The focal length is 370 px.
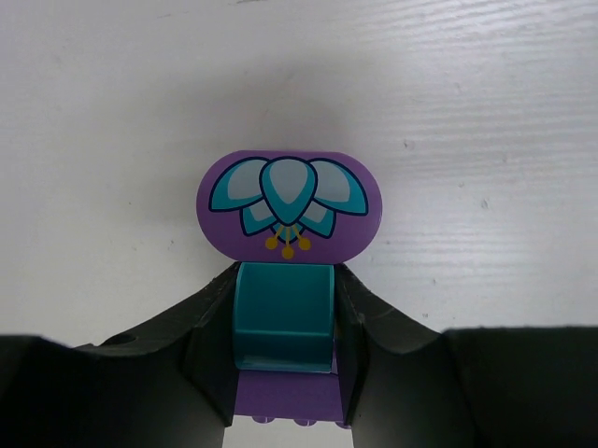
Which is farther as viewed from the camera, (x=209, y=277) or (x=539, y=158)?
(x=209, y=277)

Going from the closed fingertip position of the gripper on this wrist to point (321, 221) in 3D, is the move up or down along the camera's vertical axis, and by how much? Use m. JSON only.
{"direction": "up", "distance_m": 0.019}

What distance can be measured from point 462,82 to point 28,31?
0.18m

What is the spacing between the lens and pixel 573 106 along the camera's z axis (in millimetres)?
135

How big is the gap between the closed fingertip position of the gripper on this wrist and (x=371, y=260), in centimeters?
4.6

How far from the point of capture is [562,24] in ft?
0.41

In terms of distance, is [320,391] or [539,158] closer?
[320,391]

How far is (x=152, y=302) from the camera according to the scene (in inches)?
8.12

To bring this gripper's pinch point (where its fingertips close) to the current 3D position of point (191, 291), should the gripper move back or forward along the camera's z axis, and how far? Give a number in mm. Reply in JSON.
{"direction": "forward", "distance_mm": 49}

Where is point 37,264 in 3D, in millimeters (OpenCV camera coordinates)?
(-152, 20, 209)

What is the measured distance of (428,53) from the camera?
0.14 m

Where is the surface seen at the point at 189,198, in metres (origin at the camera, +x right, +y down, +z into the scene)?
(-0.054, -0.015, 0.176)

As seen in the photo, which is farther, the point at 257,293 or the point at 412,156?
the point at 412,156

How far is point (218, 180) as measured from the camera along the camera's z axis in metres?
0.12

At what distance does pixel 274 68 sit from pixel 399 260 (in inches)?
3.97

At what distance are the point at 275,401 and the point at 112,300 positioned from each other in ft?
0.44

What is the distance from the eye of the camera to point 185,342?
0.07 m

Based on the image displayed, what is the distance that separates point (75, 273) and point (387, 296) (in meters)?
0.17

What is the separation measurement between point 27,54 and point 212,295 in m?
0.15

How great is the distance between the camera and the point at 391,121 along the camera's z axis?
14.7cm

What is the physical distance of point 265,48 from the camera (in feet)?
0.47

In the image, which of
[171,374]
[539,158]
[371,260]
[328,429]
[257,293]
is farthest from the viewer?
[328,429]

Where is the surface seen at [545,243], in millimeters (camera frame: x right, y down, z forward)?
(105, 6, 156)

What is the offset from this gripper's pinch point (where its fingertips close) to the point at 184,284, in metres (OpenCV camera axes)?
(-0.057, 0.014, 0.048)

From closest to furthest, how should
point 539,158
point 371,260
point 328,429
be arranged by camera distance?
point 539,158
point 371,260
point 328,429

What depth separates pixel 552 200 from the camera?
0.489ft

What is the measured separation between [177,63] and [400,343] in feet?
0.47
